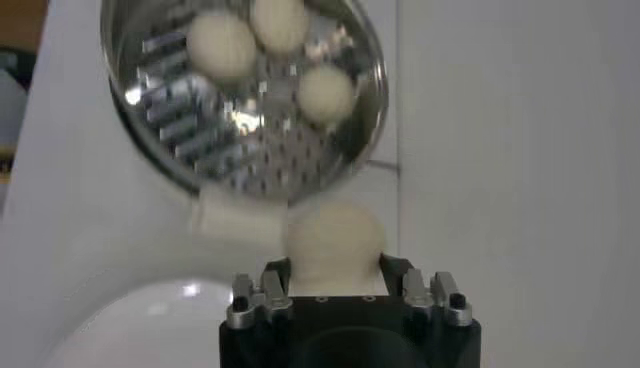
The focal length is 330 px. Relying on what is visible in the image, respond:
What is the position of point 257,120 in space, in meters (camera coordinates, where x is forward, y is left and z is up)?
(0.405, 0.080, 0.085)

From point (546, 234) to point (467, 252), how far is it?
0.119m

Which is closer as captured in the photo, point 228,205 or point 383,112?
point 228,205

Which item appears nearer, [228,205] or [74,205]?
[228,205]

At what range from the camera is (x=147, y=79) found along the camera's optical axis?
13.94 inches

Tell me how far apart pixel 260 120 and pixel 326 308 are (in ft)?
0.977

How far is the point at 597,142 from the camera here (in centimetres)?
39.2

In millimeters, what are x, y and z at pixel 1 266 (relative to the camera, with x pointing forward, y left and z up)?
(382, 375, -89)

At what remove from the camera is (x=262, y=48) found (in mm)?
413

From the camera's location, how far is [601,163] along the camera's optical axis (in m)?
0.385

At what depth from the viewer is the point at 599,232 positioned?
37.5 cm

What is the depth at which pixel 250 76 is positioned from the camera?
400 mm

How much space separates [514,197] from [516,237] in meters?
0.058

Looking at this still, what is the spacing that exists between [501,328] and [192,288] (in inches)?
17.04

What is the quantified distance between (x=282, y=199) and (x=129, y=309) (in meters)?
0.268

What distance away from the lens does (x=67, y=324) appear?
0.398m

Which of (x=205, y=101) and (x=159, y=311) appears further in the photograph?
(x=159, y=311)

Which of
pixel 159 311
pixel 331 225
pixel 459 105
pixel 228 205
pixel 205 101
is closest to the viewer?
pixel 331 225

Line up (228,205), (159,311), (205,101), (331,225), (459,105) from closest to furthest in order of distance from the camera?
(331,225) → (228,205) → (205,101) → (159,311) → (459,105)

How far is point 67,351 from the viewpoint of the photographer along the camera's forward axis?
1.273 feet

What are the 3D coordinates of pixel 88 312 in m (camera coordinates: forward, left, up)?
(0.408, 0.293, -0.153)

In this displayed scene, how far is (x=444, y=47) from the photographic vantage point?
24.76 inches

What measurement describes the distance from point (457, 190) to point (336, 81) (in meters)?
0.287
